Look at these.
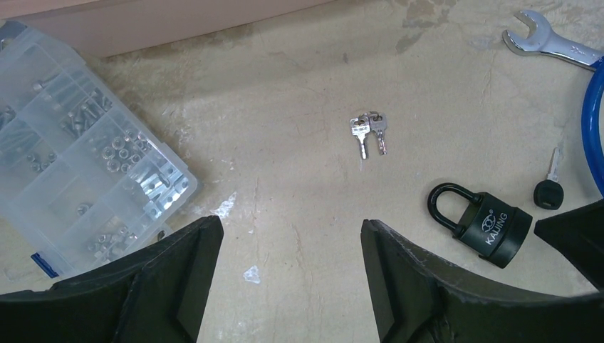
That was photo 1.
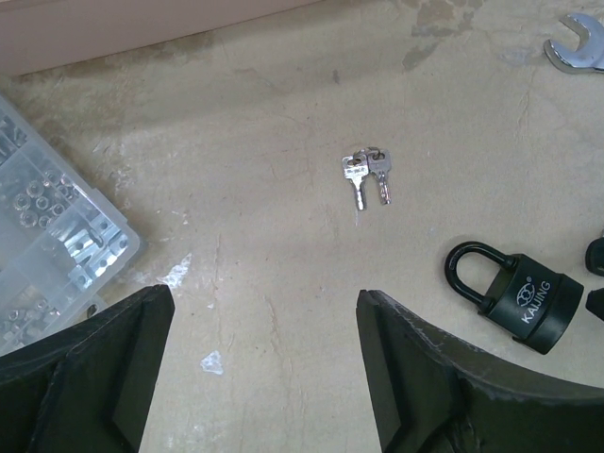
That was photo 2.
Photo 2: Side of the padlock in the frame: right.
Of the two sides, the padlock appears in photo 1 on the right.
